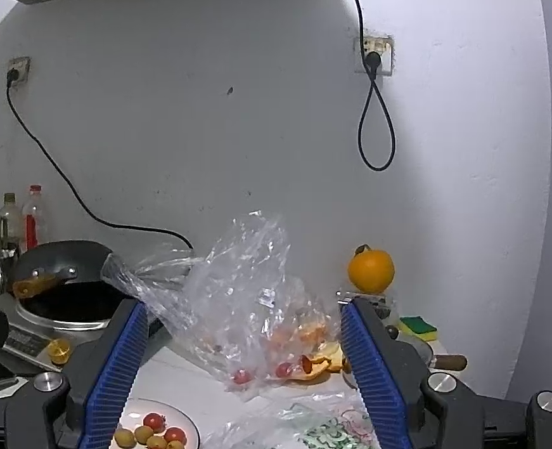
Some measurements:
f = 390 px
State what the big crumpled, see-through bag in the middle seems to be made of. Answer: It seems to be made of thin clear plastic.
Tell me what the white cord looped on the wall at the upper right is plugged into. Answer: The cord is black; a wall outlet.
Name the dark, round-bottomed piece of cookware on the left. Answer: A wok.
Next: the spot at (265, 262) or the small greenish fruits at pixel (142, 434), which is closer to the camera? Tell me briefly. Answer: The small greenish fruits at pixel (142, 434) is nearer the lens.
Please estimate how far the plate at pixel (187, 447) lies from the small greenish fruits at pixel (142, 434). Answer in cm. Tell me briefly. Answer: Close to 5.9 cm.
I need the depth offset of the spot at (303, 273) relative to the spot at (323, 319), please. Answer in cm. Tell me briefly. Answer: The gap is 15.9 cm.
